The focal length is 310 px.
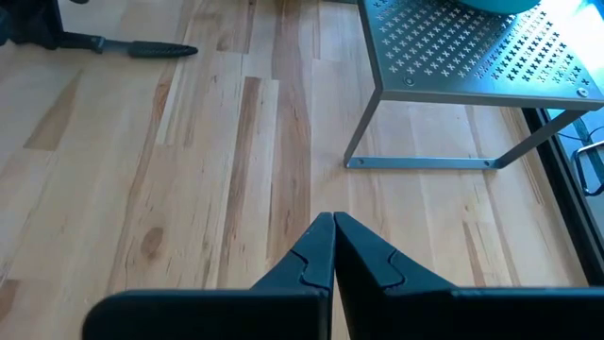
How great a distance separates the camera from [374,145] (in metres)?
0.384

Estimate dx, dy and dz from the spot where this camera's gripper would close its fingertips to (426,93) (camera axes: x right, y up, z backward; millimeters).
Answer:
(86, 82, -140)

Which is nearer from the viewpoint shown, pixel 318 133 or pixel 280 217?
pixel 280 217

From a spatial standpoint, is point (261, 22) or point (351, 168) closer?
point (351, 168)

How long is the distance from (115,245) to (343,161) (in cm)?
25.2

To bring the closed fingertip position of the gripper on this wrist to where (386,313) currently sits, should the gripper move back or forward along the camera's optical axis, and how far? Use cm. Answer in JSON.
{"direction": "back", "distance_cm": 5.3}

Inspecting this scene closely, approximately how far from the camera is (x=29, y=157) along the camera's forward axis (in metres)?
0.310

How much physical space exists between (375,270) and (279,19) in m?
0.472

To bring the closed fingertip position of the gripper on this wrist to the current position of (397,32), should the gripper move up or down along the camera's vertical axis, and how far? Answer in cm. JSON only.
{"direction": "up", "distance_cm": 14.4}

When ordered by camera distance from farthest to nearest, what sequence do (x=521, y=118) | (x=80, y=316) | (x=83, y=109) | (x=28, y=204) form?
(x=521, y=118) > (x=83, y=109) > (x=28, y=204) > (x=80, y=316)

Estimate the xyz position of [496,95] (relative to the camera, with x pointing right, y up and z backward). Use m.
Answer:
(0.162, 0.064, -0.261)

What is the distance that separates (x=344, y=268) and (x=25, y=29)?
0.468 metres

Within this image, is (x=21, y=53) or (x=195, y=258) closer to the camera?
(x=195, y=258)

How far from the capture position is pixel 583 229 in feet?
1.184

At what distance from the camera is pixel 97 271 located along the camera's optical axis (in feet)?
0.900

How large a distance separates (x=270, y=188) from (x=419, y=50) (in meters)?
0.200

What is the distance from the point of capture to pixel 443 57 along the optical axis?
271 mm

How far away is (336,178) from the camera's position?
355 mm

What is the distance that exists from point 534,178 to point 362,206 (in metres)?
0.247

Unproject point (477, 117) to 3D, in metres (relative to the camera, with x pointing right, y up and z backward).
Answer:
(0.240, 0.075, -0.433)

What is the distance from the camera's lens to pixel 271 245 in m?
0.310

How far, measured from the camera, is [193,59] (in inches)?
15.79

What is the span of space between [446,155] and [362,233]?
353 mm

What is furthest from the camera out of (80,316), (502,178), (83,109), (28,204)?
(502,178)

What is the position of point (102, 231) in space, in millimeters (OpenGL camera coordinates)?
(-197, -59, -290)

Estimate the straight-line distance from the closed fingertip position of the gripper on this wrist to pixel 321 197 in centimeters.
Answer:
23.2

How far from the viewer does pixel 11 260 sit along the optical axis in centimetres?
26.8
